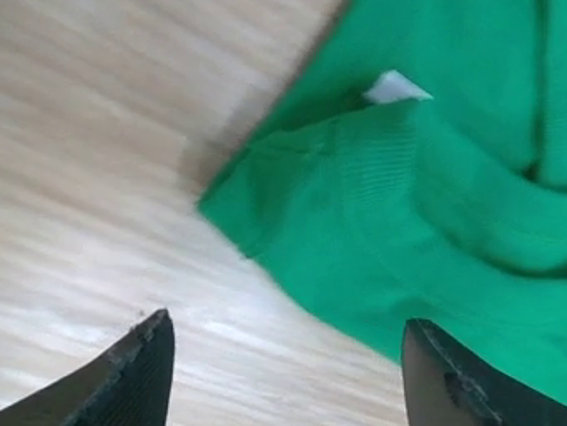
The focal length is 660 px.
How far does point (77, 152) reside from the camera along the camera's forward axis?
196 mm

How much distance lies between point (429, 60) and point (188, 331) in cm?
12.5

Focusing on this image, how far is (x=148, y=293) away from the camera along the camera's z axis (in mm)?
217

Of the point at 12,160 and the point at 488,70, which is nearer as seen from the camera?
the point at 12,160

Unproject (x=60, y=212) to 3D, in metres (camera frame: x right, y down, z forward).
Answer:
(-0.067, 0.000, 0.200)

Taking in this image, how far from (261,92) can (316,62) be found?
20 millimetres

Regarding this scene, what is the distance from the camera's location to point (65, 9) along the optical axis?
185mm

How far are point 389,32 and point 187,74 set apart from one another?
6.8 centimetres

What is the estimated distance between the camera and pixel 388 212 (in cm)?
20.6

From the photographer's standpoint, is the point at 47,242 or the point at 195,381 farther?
the point at 195,381

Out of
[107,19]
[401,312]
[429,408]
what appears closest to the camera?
[429,408]

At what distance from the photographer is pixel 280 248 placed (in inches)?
8.22

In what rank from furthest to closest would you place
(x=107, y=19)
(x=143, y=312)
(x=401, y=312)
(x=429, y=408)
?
(x=401, y=312)
(x=143, y=312)
(x=107, y=19)
(x=429, y=408)

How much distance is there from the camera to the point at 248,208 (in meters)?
0.205

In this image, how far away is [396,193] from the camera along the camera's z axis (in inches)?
7.85

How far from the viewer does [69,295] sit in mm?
208

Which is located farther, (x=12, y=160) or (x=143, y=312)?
(x=143, y=312)

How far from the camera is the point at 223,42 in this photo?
20.2 cm

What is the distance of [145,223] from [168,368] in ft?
0.259

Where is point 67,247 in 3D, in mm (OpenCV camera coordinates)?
(-67, 11, 204)

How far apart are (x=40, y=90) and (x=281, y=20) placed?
0.075 m

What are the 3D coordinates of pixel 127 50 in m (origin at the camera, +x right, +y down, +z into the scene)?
(-0.045, -0.047, 0.193)

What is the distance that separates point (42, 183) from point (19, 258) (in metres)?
0.024
